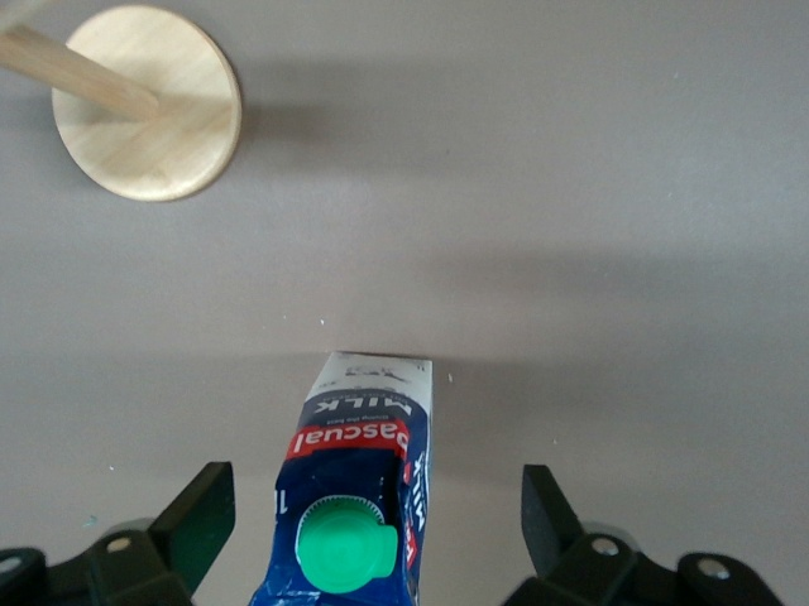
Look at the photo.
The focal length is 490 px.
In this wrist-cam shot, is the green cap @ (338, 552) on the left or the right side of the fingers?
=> Hmm, left.
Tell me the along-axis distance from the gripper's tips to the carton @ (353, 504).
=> Estimated 0.9 centimetres.
